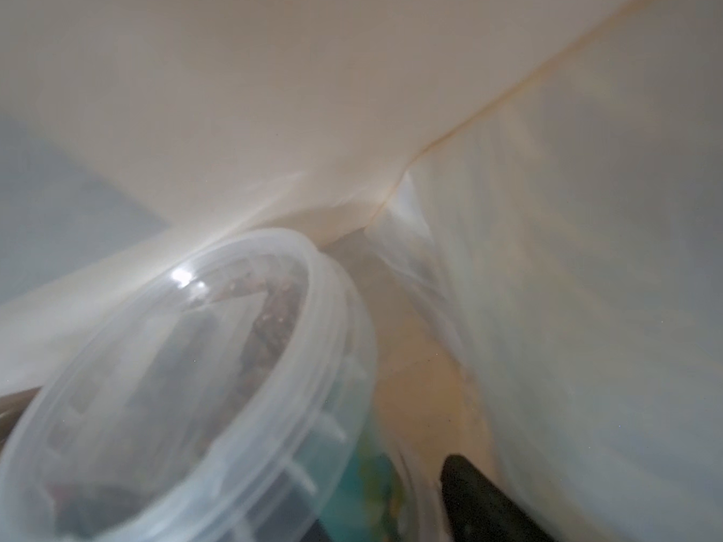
(1) Give me the depth of the surface at (116, 497). Measure in cm.
Solution: 7.5
(2) Assess if the surface at (97, 464) is at a larger distance from the camera than the surface at (474, 461).
Solution: no
(3) depth from camera for the surface at (124, 477)
Measure in cm.
Solution: 8.3
(4) I'm checking: the surface at (467, 505) further than 20 cm from the camera?
Solution: no
(5) The surface at (462, 473) — depth (cm)?
Solution: 9.2
(6) distance from the surface at (97, 464) to the surface at (124, 477) (cm)?
Solution: 1.0
(7) Measure the straight-line distance from the surface at (462, 473) to the surface at (467, 505). Measure in cm.
Solution: 0.7
